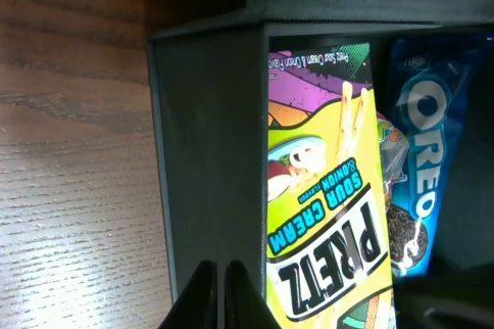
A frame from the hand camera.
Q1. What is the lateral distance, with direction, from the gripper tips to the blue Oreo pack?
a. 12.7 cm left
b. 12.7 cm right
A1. b

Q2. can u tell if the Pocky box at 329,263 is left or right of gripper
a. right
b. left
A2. a

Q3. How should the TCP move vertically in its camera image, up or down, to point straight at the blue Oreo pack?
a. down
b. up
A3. b

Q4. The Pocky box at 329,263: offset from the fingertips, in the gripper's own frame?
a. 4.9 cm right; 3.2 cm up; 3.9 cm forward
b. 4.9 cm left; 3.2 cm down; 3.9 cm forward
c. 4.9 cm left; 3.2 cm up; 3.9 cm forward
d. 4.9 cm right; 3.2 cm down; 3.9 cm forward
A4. d

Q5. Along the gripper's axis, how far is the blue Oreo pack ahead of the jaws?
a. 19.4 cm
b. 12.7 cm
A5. b

